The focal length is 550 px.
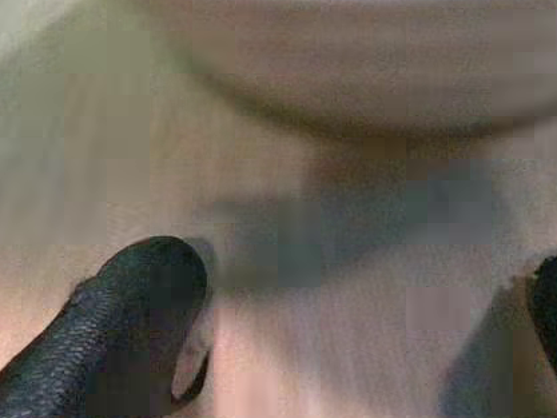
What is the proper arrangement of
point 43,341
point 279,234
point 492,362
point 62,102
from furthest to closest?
point 62,102 → point 279,234 → point 492,362 → point 43,341

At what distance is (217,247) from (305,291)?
0.02m

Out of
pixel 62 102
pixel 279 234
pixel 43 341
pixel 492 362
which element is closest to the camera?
pixel 43 341

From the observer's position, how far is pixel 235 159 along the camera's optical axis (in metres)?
0.13

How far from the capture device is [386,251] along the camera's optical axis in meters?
0.11

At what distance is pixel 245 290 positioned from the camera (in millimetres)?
110

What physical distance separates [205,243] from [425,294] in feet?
0.16

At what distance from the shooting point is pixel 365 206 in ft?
0.38

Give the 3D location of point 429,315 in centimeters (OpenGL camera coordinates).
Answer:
(2.8, -2.0, -9.8)

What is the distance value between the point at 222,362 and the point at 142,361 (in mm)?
28

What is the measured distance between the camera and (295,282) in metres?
0.11

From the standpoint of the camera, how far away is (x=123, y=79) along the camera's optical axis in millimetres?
164

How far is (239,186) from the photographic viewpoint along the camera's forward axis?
127 millimetres

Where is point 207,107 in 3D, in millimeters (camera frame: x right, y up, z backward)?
(-18, 27, -147)

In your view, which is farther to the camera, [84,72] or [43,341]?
[84,72]

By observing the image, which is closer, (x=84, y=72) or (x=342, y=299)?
(x=342, y=299)

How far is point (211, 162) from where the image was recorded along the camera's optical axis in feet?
0.44

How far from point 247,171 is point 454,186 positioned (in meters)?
0.05

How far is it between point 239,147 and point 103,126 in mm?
42

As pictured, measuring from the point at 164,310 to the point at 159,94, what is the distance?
0.286ft

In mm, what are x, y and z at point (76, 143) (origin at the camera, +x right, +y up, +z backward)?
(-53, 17, -150)

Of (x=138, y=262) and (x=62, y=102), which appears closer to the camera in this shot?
(x=138, y=262)

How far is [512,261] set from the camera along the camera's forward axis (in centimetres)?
10.1
